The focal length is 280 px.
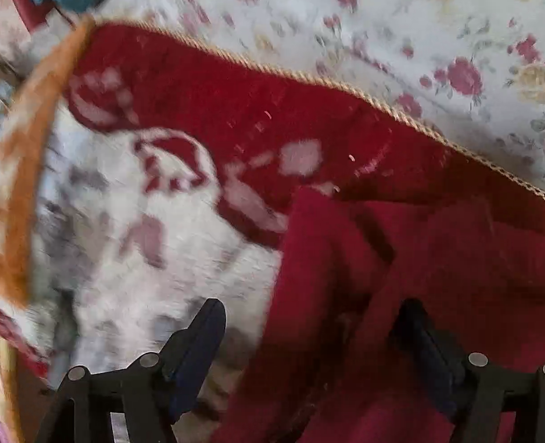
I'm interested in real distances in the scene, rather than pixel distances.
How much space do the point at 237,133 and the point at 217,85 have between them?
0.07m

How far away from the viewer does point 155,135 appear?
0.26 m

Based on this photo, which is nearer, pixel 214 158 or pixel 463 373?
pixel 463 373

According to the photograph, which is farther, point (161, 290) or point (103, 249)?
point (103, 249)

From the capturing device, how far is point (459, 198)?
14.5 cm

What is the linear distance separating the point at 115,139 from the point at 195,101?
9.8 cm

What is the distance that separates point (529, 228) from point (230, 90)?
0.27 metres

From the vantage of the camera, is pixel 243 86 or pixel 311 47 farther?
pixel 243 86

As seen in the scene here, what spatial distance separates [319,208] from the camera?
0.468 ft

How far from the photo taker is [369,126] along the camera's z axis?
0.592ft

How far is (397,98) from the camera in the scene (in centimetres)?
17.1

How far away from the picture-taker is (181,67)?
0.815ft

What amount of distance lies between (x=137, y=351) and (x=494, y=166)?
0.28 meters

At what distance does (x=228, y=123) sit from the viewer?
230 mm

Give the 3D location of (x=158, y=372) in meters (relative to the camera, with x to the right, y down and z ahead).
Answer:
(-0.036, 0.044, 0.069)

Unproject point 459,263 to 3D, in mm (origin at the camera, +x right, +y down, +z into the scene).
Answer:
(88, 19, 107)

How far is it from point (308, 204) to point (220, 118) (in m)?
0.14

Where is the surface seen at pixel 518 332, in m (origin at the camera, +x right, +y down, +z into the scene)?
(0.118, 0.054, 0.086)

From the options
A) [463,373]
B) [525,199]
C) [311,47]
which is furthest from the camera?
[311,47]

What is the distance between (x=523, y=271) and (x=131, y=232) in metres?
0.29

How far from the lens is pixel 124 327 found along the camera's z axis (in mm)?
190

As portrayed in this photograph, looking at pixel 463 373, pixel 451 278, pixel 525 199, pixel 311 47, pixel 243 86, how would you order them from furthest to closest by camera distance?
1. pixel 243 86
2. pixel 311 47
3. pixel 525 199
4. pixel 451 278
5. pixel 463 373

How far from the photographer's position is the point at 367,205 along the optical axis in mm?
137
